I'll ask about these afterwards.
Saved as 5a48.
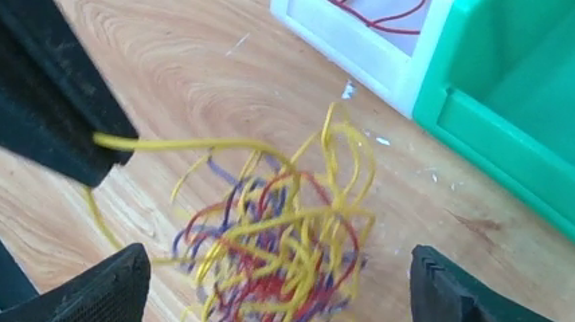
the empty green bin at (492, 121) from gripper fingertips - 16 centimeters
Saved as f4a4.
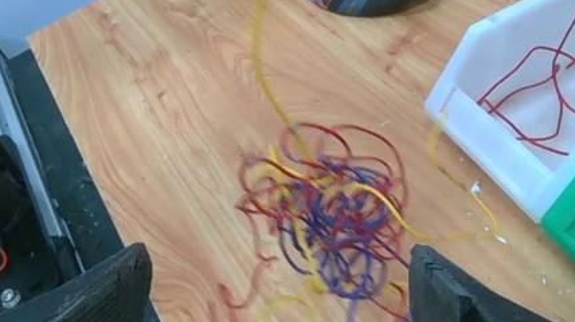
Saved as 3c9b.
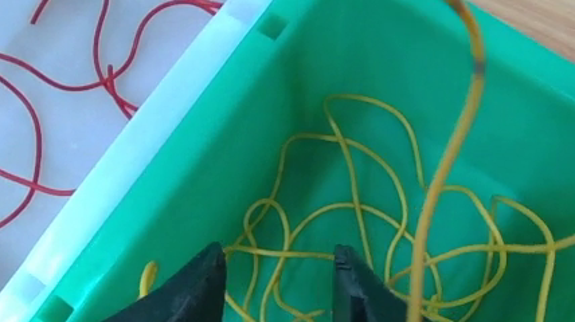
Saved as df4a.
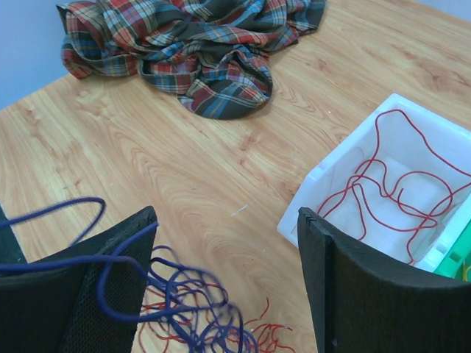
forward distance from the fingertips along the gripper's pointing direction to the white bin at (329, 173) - 11 centimeters
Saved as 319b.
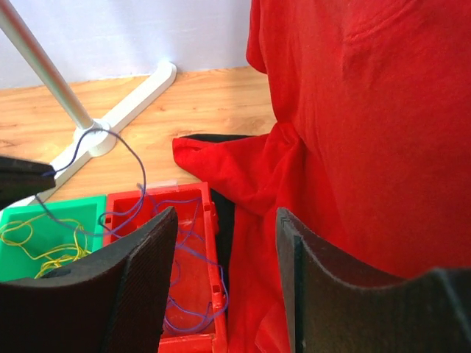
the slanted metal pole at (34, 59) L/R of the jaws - left
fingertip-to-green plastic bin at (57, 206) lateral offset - left: 21 centimeters
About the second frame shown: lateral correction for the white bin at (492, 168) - right
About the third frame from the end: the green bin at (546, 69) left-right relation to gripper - right
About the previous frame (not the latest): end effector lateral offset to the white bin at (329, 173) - right: 9 centimeters
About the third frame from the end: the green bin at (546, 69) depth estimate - 15 centimeters
